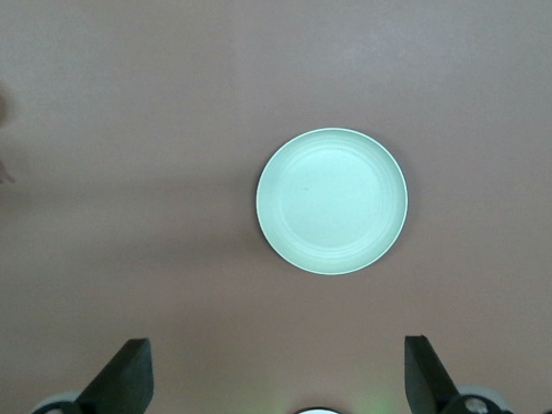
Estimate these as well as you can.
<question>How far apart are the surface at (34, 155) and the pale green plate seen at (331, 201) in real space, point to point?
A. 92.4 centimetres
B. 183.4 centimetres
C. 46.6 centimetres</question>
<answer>C. 46.6 centimetres</answer>
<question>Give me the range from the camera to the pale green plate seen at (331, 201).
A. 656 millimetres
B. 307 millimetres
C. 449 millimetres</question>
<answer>A. 656 millimetres</answer>
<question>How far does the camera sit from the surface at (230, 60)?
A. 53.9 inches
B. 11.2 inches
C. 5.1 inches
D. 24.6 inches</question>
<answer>D. 24.6 inches</answer>
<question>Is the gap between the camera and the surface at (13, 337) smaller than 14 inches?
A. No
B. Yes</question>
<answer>A. No</answer>
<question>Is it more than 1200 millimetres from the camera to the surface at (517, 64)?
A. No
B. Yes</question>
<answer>A. No</answer>
